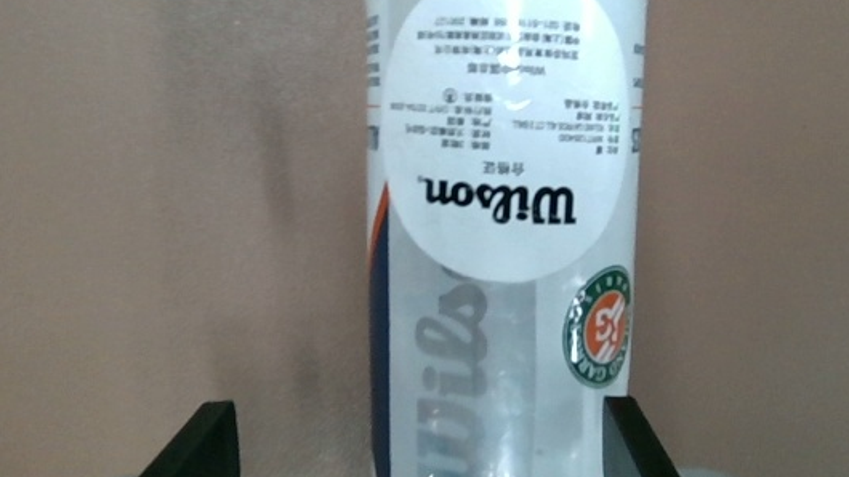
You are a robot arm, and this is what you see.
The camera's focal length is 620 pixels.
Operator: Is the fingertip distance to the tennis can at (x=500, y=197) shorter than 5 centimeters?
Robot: nope
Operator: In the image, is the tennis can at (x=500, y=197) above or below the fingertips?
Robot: above
